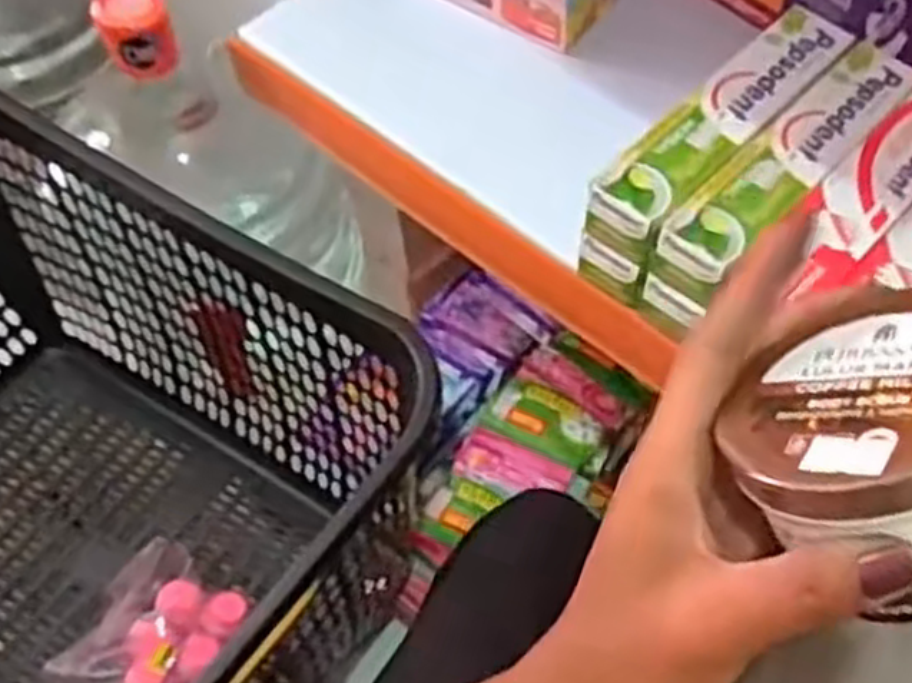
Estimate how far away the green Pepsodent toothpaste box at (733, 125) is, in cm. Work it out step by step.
Endpoints: (606, 238), (826, 20)
Actual span ≈ 17.8 cm
Span in the image = √((826 - 606)² + (238 - 20)²) = 310 px
Focal length ≈ 1020 px
Depth = focal length · actual span / span in the image = 1020 · 17.8 / 310 = 58.6 cm
